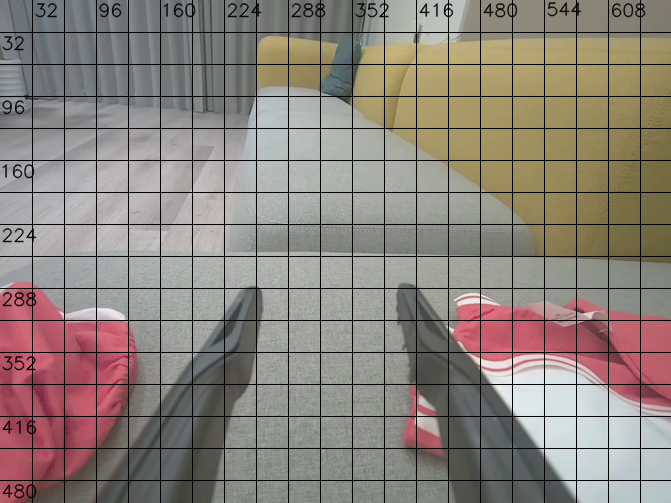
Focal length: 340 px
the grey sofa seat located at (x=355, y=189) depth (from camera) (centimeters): 64
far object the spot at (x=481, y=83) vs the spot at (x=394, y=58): spot at (x=394, y=58)
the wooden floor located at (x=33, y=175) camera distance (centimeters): 144
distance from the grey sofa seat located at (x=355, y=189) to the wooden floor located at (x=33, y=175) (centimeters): 160
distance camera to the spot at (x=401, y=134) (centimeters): 145
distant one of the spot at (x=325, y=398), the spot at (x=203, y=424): spot at (x=325, y=398)
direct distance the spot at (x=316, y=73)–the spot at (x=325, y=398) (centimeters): 270
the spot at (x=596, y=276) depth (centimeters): 41
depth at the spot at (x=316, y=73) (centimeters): 252
